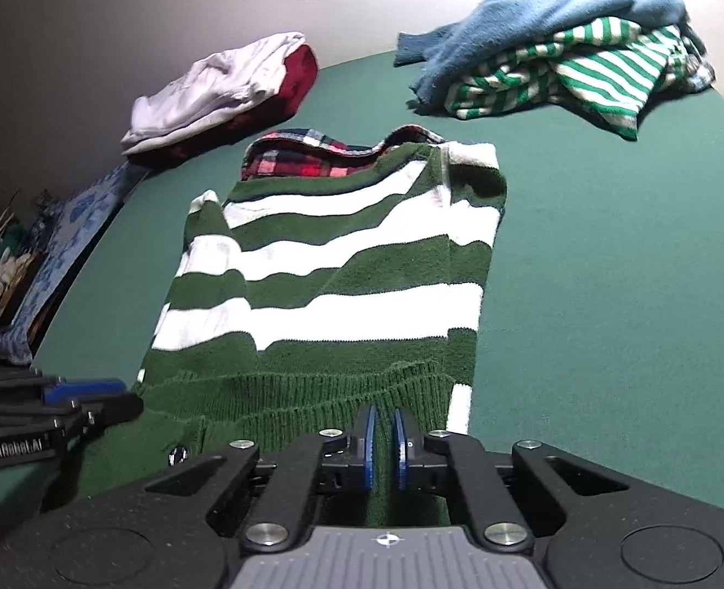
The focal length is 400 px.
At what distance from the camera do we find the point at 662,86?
0.27m

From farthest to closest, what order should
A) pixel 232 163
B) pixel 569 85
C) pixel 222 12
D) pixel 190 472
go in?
pixel 222 12
pixel 232 163
pixel 569 85
pixel 190 472

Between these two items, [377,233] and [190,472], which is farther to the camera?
[377,233]

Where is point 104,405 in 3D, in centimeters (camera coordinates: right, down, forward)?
(-15.8, 6.4, 20.5)

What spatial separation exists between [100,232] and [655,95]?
800 mm

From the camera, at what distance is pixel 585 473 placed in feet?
0.22

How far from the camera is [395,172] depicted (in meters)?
0.28

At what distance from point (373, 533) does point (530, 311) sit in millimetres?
169

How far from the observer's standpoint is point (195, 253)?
0.974ft

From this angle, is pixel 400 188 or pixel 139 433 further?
pixel 400 188

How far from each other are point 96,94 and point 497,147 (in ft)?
2.65

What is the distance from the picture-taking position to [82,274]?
0.42 m

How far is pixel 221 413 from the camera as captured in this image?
192 millimetres

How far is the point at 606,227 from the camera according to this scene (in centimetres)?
21.2

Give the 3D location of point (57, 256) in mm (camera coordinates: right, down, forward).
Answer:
(-518, -71, 546)

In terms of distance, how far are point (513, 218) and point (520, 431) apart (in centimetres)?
13.7

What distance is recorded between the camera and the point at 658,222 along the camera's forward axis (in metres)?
0.20

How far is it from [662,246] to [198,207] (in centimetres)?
34.9

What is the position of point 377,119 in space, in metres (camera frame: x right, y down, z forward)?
(0.014, -0.180, 0.392)

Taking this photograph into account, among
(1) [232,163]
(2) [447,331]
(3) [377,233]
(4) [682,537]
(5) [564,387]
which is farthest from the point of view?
(1) [232,163]

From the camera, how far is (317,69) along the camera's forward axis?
23.15 inches

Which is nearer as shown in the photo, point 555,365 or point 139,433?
point 555,365

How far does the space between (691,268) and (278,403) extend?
0.23 meters
